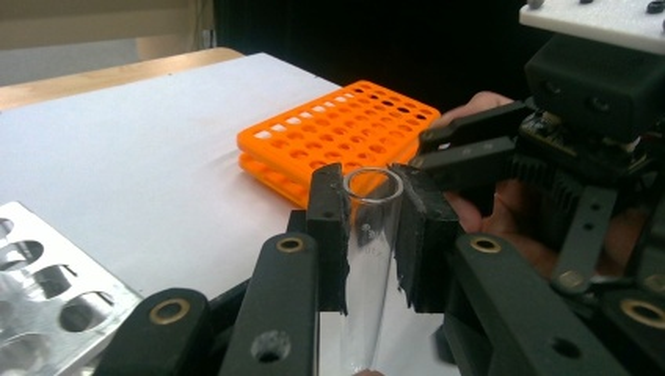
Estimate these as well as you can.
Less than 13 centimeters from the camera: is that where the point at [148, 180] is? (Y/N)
N
